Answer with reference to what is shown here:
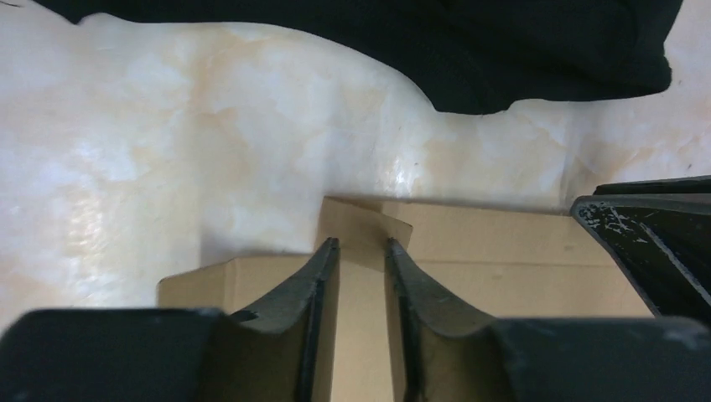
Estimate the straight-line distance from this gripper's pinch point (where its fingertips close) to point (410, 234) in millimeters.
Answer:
31

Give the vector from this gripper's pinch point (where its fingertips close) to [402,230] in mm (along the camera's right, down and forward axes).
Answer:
(19, -6, 16)

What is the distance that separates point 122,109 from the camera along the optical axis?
5.23 inches

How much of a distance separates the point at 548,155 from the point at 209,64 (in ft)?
0.54

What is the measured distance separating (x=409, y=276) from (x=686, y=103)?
8.33 inches

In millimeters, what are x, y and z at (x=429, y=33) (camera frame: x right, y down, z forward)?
(28, -68, 146)

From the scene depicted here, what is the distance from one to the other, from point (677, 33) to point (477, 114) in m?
0.13

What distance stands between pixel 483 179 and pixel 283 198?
3.82 inches

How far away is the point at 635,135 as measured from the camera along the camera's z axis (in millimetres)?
198

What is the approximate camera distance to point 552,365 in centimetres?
3.0

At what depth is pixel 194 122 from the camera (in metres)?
0.14

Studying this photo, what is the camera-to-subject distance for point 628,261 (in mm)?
159

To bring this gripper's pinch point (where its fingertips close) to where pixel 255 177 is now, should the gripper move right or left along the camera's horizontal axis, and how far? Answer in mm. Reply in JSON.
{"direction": "left", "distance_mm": 44}

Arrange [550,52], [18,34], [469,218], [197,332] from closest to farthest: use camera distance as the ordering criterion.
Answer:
[197,332] < [18,34] < [550,52] < [469,218]

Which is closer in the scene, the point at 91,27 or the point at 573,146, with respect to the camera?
the point at 91,27

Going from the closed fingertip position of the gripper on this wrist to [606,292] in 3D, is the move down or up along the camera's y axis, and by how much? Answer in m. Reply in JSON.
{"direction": "down", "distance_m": 0.036}

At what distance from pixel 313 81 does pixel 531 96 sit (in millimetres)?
97

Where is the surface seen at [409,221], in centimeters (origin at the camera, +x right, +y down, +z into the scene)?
(2.3, 1.0, 17.2)

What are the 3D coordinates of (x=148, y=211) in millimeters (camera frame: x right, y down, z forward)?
(-84, 4, 143)

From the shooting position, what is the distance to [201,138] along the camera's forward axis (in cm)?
14.2

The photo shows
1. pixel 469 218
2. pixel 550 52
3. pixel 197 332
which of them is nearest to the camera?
pixel 197 332

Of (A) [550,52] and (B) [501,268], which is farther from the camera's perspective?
(B) [501,268]

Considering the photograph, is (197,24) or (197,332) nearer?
(197,332)

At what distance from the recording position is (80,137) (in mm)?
131

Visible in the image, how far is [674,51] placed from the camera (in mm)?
192

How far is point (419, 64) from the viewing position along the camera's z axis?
0.15 meters

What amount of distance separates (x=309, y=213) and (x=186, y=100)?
2.60 inches
